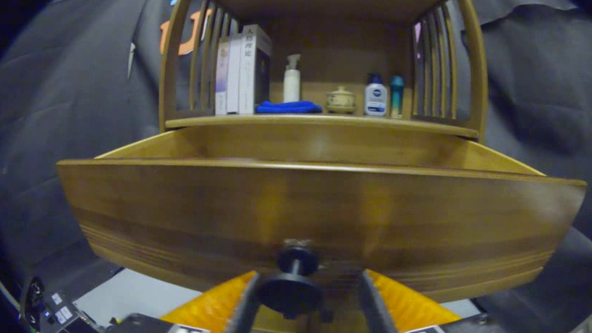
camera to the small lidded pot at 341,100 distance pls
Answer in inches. 22.3
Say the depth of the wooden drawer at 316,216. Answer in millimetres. 139
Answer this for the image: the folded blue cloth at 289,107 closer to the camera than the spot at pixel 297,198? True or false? False
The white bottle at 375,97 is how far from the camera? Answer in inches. 23.1
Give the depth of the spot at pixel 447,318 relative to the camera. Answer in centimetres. 6.5
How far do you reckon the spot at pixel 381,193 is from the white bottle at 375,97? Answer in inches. 21.4
